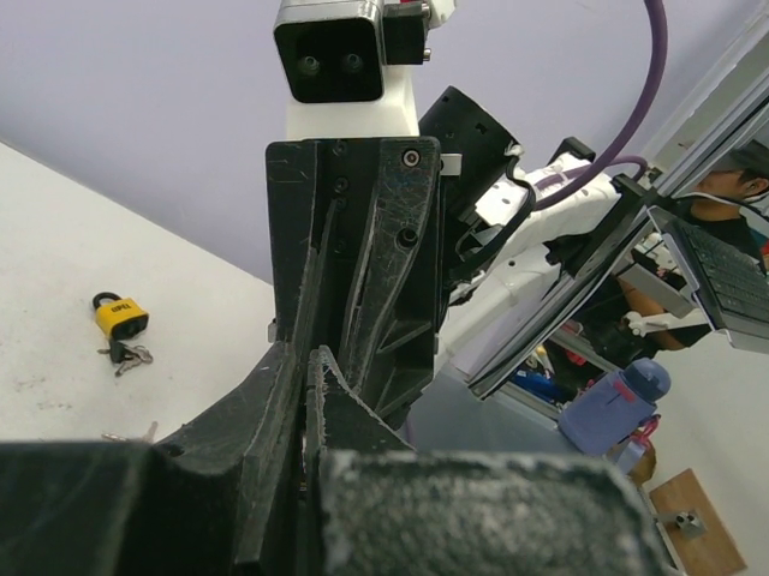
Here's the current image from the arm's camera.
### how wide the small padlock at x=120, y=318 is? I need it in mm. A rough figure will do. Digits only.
56

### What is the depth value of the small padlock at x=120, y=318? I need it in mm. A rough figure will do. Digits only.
569

